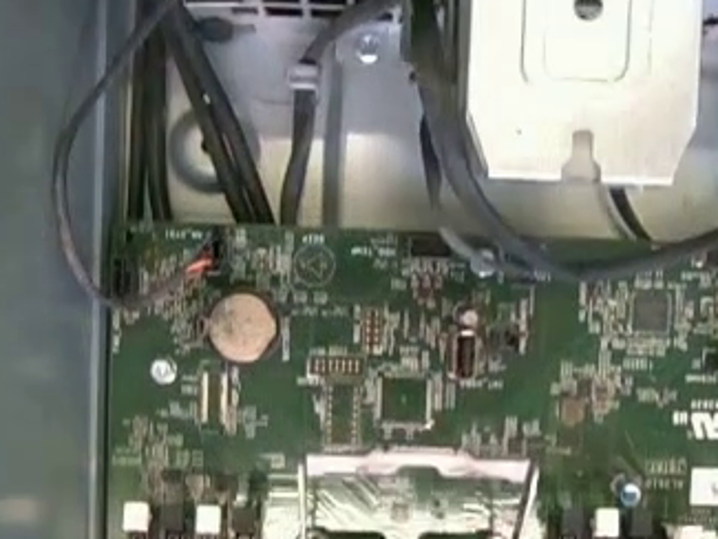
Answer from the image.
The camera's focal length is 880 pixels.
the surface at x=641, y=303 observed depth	264 millimeters
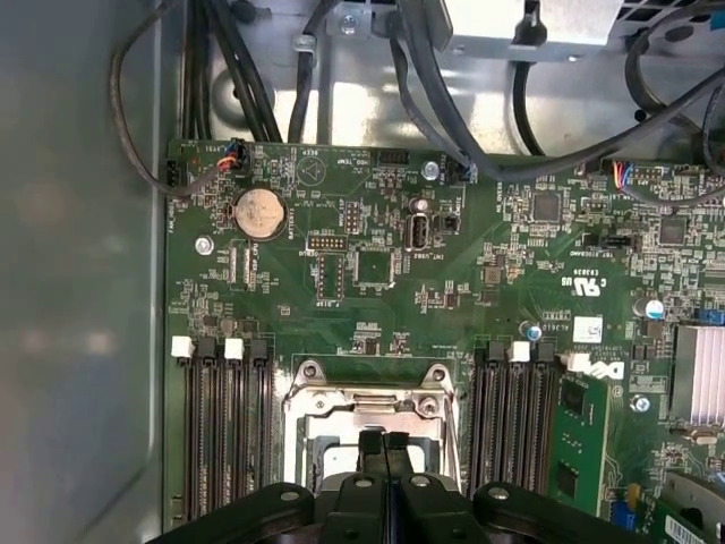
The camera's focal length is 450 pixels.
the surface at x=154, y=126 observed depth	178 millimeters
